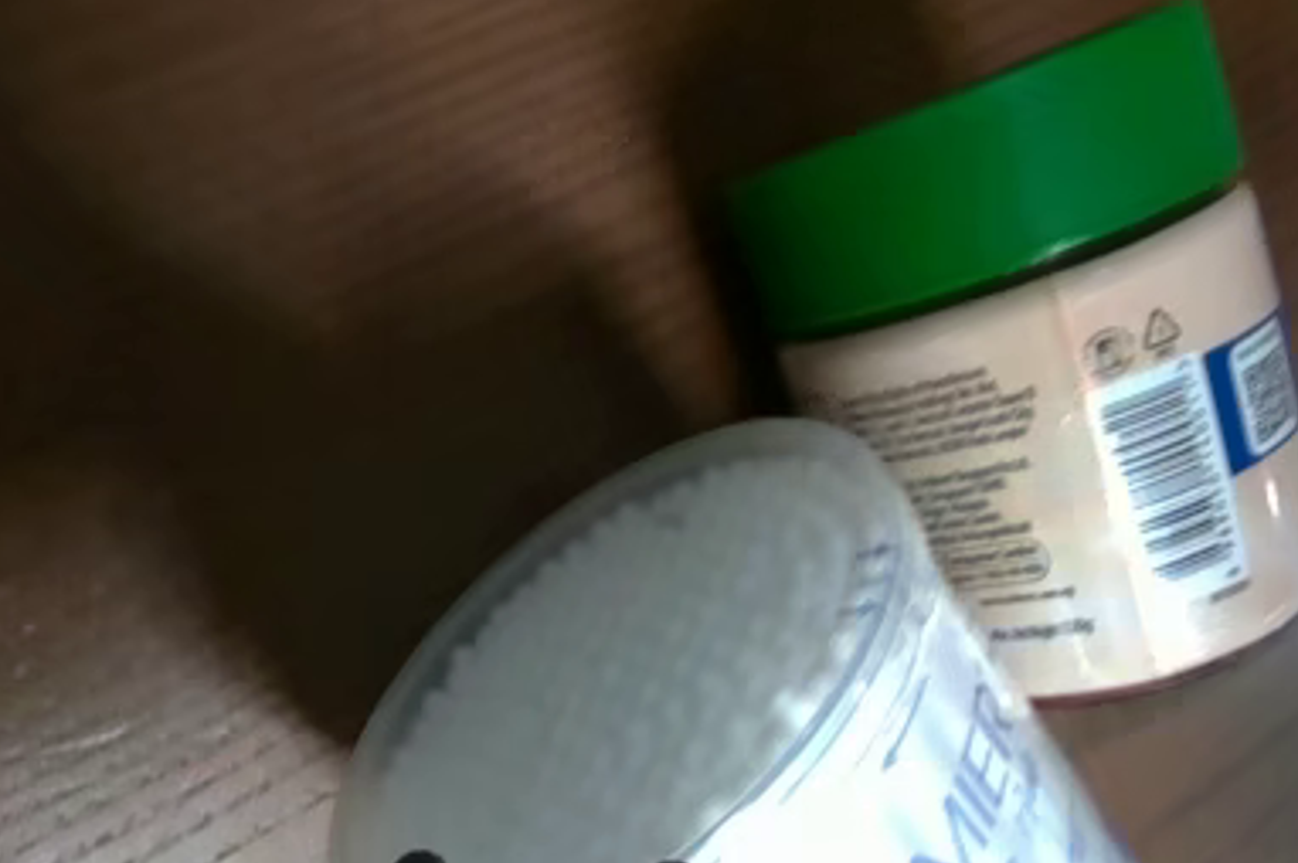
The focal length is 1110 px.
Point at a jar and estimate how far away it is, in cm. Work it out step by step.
Pixel: (1010, 256)
Endpoints: (956, 97), (1185, 671)
Size in the image = √((1185 - 956)² + (671 - 97)²) = 618 px
Physical size ≈ 7.8 cm
Distance = focal length × physical size / size in the image = 1110 × 7.8 / 618 = 14.0 cm
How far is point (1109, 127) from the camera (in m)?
0.130
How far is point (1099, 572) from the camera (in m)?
0.139
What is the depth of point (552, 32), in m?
0.167
